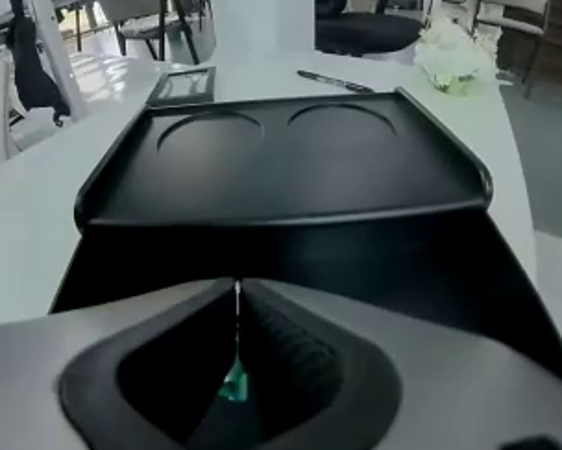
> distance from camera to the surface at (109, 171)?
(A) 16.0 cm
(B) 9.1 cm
(A) 16.0 cm
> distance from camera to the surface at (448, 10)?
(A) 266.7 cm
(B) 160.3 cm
(B) 160.3 cm
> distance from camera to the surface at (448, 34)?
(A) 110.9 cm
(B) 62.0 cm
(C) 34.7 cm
(C) 34.7 cm
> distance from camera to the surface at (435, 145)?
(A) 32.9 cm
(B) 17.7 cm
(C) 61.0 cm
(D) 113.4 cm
(B) 17.7 cm
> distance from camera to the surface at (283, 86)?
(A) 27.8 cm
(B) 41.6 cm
(B) 41.6 cm
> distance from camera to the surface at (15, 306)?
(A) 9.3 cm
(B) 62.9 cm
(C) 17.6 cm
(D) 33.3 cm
(C) 17.6 cm
